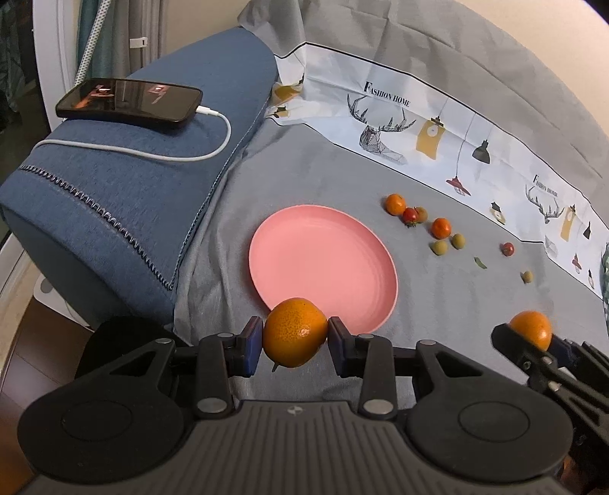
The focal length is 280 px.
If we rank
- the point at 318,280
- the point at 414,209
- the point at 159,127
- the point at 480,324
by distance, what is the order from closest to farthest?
1. the point at 159,127
2. the point at 318,280
3. the point at 480,324
4. the point at 414,209

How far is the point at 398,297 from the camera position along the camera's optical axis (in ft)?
1.270

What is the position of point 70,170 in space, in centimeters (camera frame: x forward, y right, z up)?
(17.0, -18.7, 6.9)

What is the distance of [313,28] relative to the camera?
50.6 centimetres

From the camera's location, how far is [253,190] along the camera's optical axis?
40.6 centimetres

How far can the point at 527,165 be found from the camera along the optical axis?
622 mm

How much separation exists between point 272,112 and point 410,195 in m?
0.353

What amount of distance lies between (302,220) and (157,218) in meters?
0.220

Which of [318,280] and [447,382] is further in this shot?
[318,280]

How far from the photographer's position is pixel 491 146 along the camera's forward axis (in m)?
0.623

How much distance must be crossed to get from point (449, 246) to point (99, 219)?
540 millimetres

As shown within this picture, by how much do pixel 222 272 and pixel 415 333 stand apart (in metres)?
0.268

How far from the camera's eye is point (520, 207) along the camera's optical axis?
63.7cm

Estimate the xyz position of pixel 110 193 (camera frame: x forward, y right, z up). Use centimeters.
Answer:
(18.7, -14.9, 4.9)

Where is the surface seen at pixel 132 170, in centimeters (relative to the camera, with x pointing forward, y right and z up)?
(20.5, -14.1, 7.3)

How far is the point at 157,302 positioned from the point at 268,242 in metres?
0.169

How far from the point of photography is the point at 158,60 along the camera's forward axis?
12.49 inches

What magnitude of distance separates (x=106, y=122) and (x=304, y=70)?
18.92 inches

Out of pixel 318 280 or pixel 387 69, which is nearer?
pixel 318 280

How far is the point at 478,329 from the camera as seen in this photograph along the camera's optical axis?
38.8cm

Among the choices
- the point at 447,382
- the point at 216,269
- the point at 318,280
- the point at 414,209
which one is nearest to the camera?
the point at 447,382

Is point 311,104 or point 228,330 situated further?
point 311,104

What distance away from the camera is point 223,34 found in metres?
0.467
